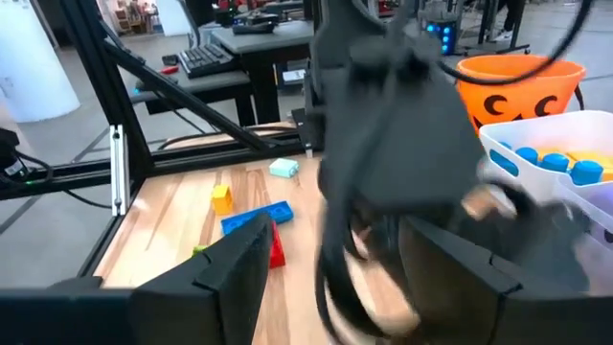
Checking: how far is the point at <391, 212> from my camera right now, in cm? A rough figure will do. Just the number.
11

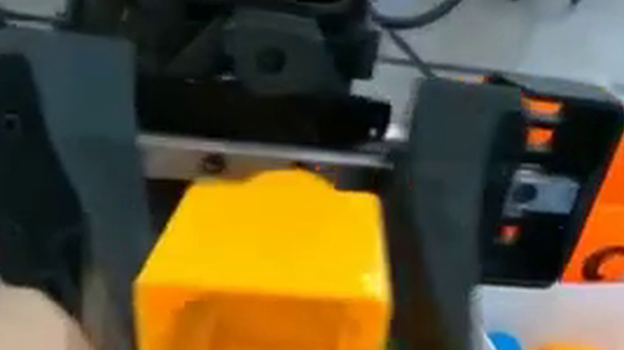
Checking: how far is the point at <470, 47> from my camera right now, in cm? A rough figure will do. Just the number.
370

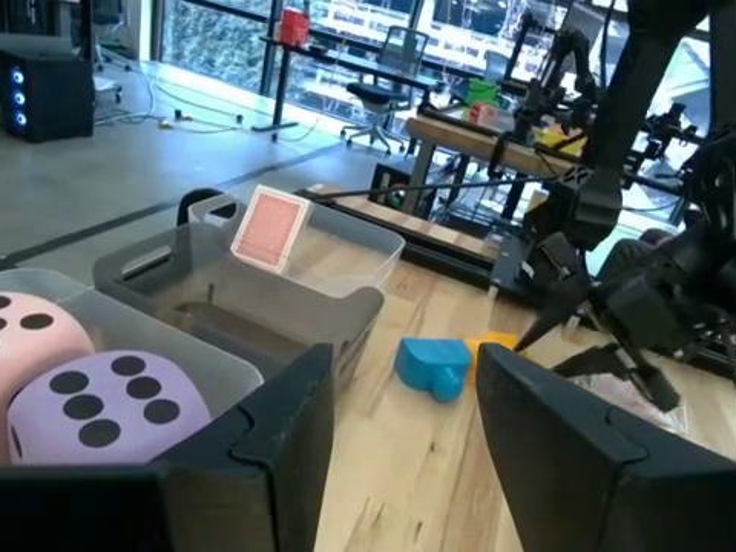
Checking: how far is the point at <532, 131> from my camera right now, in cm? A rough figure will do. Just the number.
188

